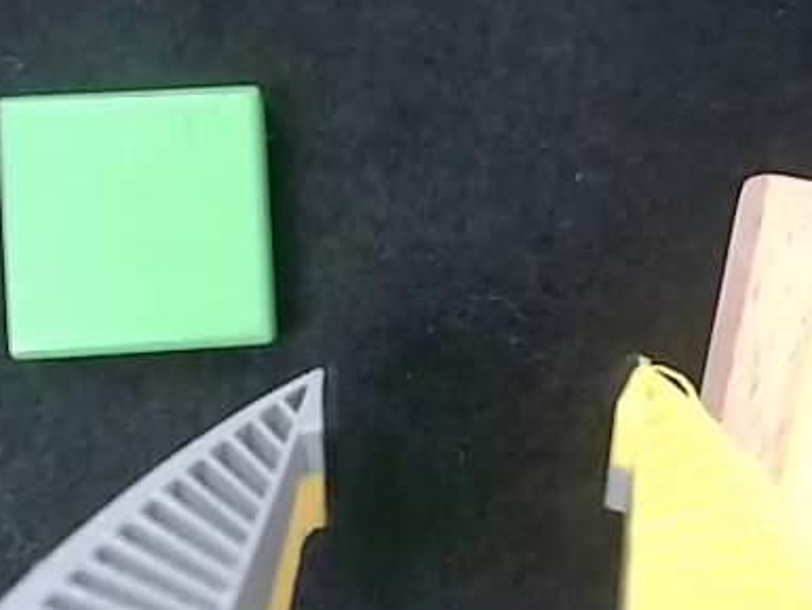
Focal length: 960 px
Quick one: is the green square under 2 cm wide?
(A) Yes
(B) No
(B)

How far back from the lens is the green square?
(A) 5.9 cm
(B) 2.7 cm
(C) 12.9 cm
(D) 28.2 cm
(C)

